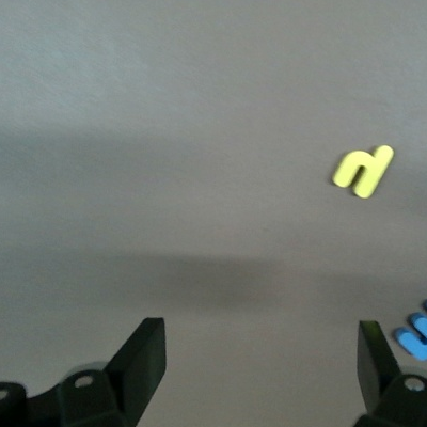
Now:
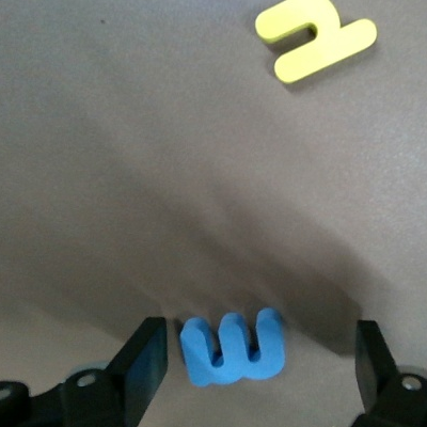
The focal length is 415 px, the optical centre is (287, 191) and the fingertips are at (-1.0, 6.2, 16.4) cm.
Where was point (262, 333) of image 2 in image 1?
out of view
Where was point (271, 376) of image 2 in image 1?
out of view
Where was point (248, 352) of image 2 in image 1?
out of view
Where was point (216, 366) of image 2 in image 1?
[426, 343]
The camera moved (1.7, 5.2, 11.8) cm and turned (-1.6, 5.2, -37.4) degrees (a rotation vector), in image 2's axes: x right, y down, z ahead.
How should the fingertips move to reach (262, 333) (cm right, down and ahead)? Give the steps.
Same point in image 1: out of view, so can't triangulate
Depth by eye ≈ 14.7 cm
Right of the camera = (x − centre x) × depth / focal length = (262 − 287) × 14.7 / 415 = -0.9 cm
Down from the camera = (y − centre y) × depth / focal length = (333 − 191) × 14.7 / 415 = 5.0 cm
Offset = (right, down, depth) − fingertips = (-0.9, 5.0, 14.7) − (-1.0, 6.2, 16.4) = (0.1, -1.2, -1.7) cm
Would closing now pinch that exact spot? maybe
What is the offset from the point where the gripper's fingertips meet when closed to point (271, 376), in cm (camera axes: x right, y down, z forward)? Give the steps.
Same point in image 1: out of view, so can't triangulate
Depth by eye ≈ 14.9 cm
Right of the camera = (x − centre x) × depth / focal length = (271 − 287) × 14.9 / 415 = -0.6 cm
Down from the camera = (y − centre y) × depth / focal length = (376 − 191) × 14.9 / 415 = 6.6 cm
Offset = (right, down, depth) − fingertips = (-0.6, 6.6, 14.9) − (-1.0, 6.2, 16.4) = (0.4, 0.4, -1.5) cm
Would closing now pinch that exact spot? yes
